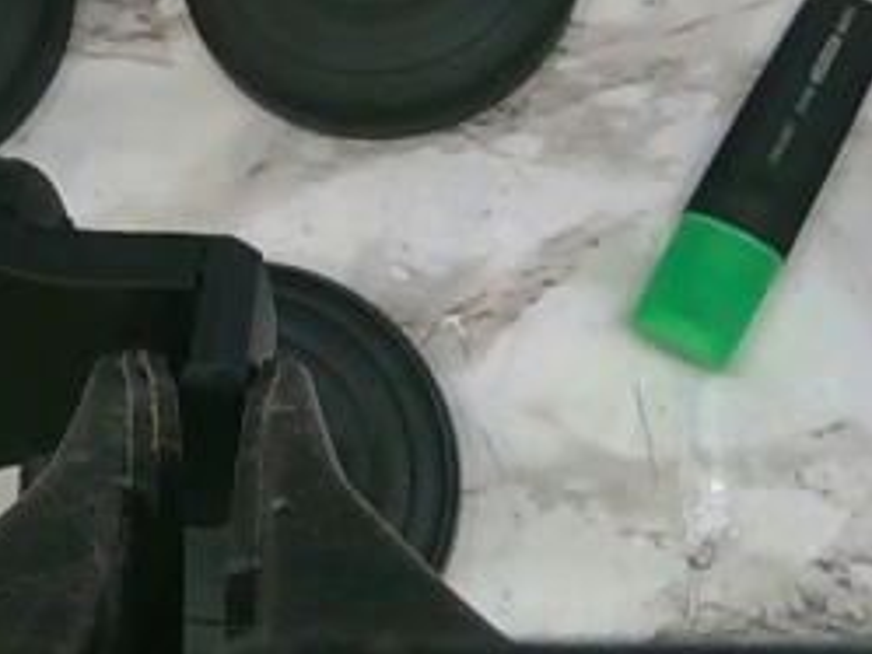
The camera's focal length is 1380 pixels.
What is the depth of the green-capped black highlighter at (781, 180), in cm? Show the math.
Real size ≈ 2.6 cm
Opposite edges: (719, 150), (816, 198)
Size in pixels = sqrt((816 - 719)^2 + (198 - 150)^2) = 108 px
Distance from the camera = focal length * real size / size in pixels = 1380 * 2.6 / 108 = 33.2 cm
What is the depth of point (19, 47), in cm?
38.3
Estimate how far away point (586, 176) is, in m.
0.363
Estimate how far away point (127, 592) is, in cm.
9.0
